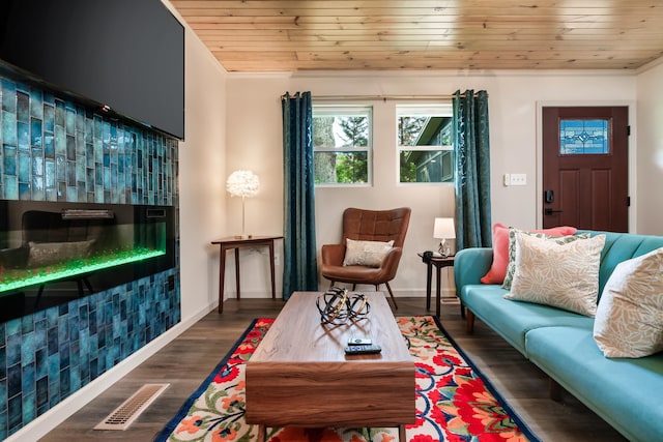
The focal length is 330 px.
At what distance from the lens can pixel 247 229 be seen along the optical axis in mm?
3705

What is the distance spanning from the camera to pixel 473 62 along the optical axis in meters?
3.44

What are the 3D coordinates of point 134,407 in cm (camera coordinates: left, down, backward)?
(95, 89, -159)

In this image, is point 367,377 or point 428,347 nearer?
point 367,377

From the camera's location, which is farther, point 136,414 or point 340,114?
point 340,114

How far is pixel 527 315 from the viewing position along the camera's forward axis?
5.70 ft

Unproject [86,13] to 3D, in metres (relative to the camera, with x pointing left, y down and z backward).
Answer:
(1.18, -1.00, -1.60)

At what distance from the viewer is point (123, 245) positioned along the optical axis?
2.02 m

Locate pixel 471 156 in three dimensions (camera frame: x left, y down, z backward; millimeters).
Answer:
(-1464, -670, -3459)

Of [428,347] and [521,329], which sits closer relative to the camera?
[521,329]

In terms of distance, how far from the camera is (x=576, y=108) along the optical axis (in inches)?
143

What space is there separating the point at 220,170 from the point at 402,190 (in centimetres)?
198

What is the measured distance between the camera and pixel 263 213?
3.69 metres

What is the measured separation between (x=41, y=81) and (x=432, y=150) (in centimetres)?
332

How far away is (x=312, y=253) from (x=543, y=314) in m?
2.25

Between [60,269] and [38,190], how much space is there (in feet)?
1.24

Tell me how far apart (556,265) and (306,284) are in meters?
2.31

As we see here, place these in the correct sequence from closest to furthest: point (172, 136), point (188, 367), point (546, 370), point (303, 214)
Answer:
point (546, 370)
point (188, 367)
point (172, 136)
point (303, 214)

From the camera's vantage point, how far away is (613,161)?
3.60 meters

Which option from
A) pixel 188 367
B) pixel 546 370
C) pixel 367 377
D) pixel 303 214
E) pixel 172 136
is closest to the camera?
pixel 367 377

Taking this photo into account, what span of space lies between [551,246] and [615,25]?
7.41ft

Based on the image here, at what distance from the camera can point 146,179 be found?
2234mm

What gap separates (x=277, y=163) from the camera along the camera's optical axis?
3.69 m
